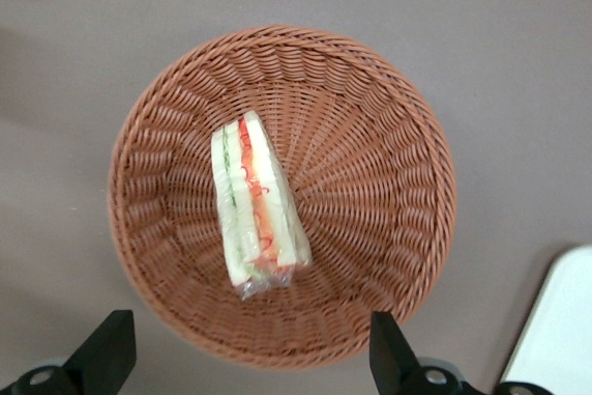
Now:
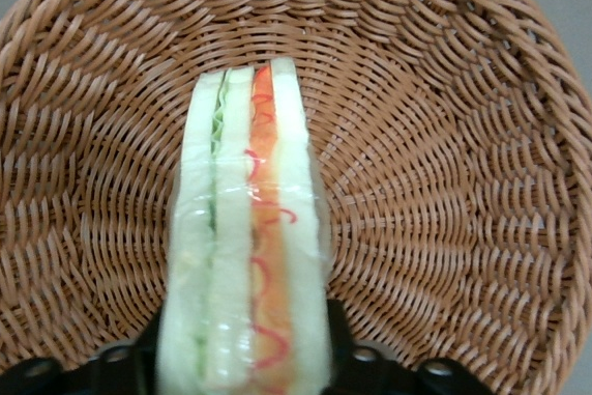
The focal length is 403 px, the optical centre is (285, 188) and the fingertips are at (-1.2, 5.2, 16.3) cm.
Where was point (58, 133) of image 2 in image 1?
[152, 188]
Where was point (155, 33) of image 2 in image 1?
[182, 120]
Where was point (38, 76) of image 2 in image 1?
[137, 163]
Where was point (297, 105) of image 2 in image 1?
[260, 135]
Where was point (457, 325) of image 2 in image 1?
[401, 221]
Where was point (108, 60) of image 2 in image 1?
[164, 143]
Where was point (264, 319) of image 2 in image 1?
[262, 234]
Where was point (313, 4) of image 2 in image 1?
[257, 75]
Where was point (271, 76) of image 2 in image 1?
[246, 123]
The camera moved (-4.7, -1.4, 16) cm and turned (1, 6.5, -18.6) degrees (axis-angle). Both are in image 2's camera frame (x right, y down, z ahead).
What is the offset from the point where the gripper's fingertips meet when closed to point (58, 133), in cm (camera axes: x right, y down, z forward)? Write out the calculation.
Same point in image 1: (152, 188)
Lens distortion: small
Corrected for the turn = (152, 188) rotated by (-1, -6.5, 18.6) degrees = (106, 143)
Disparity in x = 106 - 58 = 48 px
Pixels from centre = 106 - 285 = -179 px
Depth = (focal length * move right - pixels from centre * move ahead) / disparity = (403 * (-4.7) - (-179) * 16) / 48 = (-1894.1 - (-2864)) / 48 = 969.9 / 48 = 20.2 cm
Right of the camera = (x - centre x) * depth / focal length = (58 - 285) * 20.2 / 403 = -11.4 cm
Down from the camera = (y - centre y) * depth / focal length = (133 - 188) * 20.2 / 403 = -2.8 cm
From the fingertips = (right, down, depth) - fingertips = (-11.4, -2.8, 20.2) - (-1.2, 5.2, 16.3) = (-10.2, -8.0, 3.9) cm
Is that point where the fingertips would close? no
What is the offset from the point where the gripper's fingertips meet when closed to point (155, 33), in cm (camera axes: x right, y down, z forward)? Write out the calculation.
Same point in image 1: (182, 120)
Lens distortion: small
Corrected for the turn = (182, 120) rotated by (-1, -6.5, 18.6) degrees = (160, 87)
Disparity in y = 87 - 33 = 54 px
Pixels from centre = 87 - 188 = -101 px
Depth = (focal length * move down - pixels from centre * move ahead) / disparity = (403 * (-1.4) - (-101) * 16) / 54 = (-564.2 - (-1616)) / 54 = 1051.8 / 54 = 19.5 cm
Right of the camera = (x - centre x) * depth / focal length = (155 - 285) * 19.5 / 403 = -6.3 cm
Down from the camera = (y - centre y) * depth / focal length = (33 - 188) * 19.5 / 403 = -7.5 cm
From the fingertips = (right, down, depth) - fingertips = (-6.3, -7.5, 19.5) - (-1.2, 5.2, 16.3) = (-5.1, -12.7, 3.2) cm
Is that point where the fingertips would close? no
